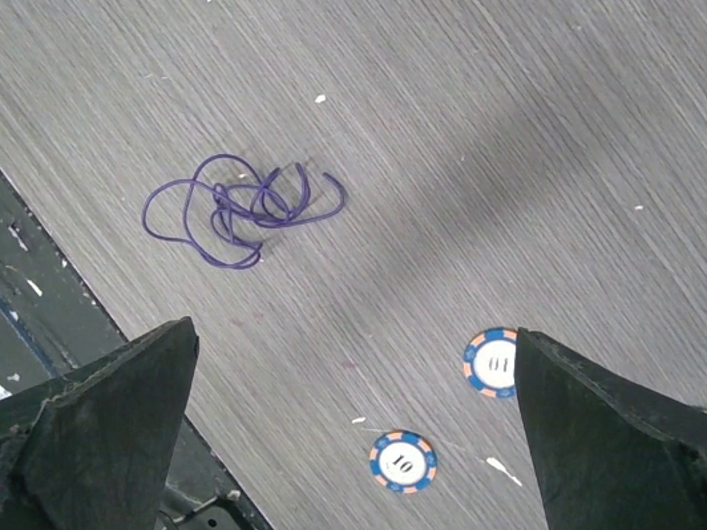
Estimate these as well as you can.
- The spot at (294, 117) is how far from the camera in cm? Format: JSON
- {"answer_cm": 31.5}
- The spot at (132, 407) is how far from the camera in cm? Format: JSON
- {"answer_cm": 11.1}
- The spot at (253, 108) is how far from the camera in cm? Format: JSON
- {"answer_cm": 31.9}
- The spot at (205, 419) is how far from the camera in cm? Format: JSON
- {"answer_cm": 36.8}
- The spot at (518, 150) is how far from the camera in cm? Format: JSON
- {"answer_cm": 29.4}
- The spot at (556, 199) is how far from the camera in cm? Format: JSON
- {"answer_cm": 29.5}
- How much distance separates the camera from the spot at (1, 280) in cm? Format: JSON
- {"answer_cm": 37.9}
